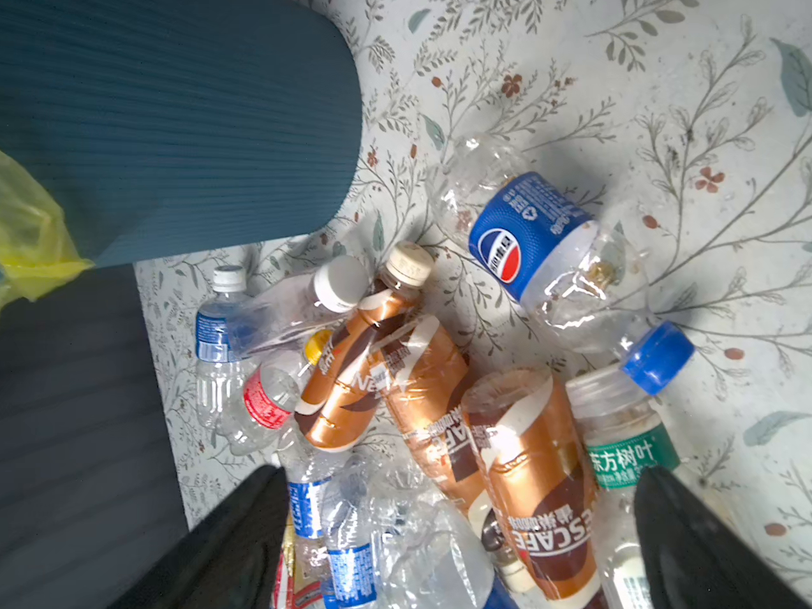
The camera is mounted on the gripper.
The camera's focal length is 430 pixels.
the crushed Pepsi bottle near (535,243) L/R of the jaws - Right
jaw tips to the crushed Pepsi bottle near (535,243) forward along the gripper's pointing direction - 12 centimeters
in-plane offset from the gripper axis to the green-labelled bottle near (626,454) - Right 8 centimeters, down 9 centimeters
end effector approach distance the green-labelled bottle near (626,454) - 8 centimeters
